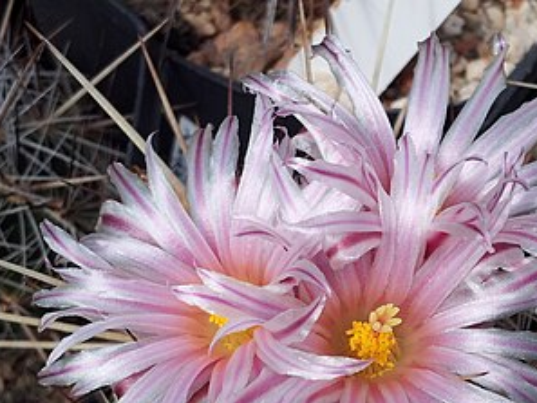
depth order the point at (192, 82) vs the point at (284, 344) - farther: The point at (192, 82)
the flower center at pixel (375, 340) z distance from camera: 26.9 centimetres
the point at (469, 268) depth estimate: 26.4 centimetres
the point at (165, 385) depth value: 26.4 centimetres
